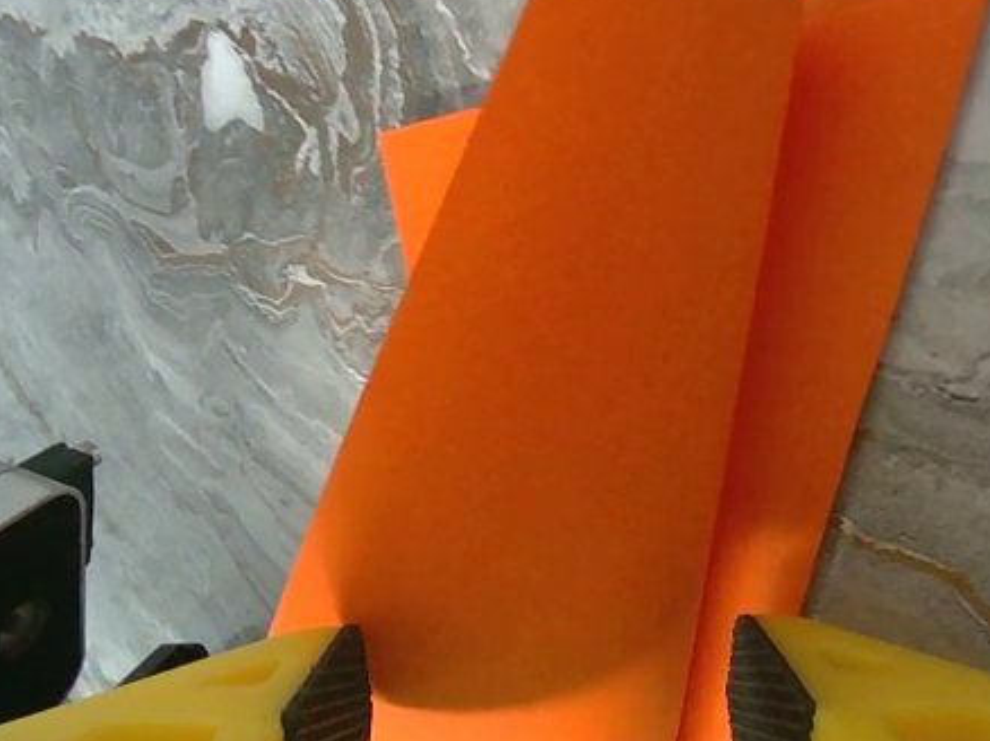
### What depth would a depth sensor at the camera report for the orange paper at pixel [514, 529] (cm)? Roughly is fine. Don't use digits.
Nine centimetres.

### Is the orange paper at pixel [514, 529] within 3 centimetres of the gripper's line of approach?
Yes.

